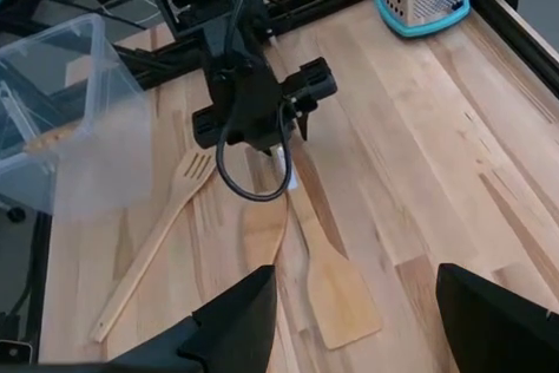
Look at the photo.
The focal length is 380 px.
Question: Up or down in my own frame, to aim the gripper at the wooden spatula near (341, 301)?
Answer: Down.

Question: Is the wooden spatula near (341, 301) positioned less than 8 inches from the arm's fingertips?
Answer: Nope.

